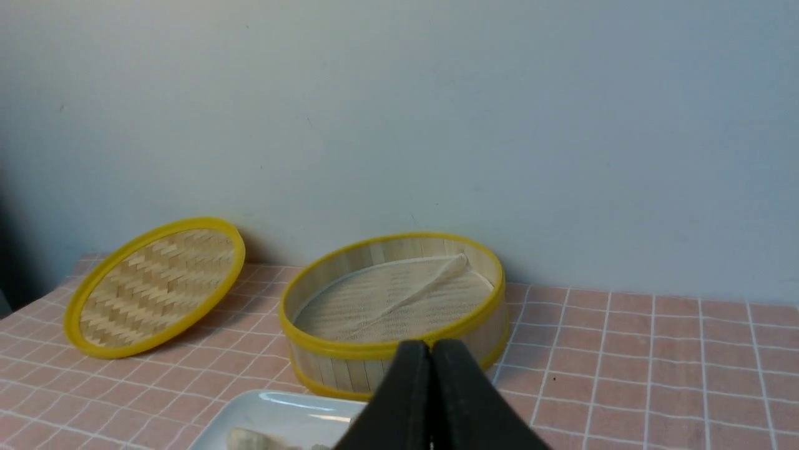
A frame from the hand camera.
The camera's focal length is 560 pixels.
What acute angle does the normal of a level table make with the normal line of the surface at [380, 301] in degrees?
2

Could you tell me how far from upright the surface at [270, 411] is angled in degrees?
60

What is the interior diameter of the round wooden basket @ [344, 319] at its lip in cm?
25.3

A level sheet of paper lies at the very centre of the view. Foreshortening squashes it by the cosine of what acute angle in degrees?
67

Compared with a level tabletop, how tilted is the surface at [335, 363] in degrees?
90

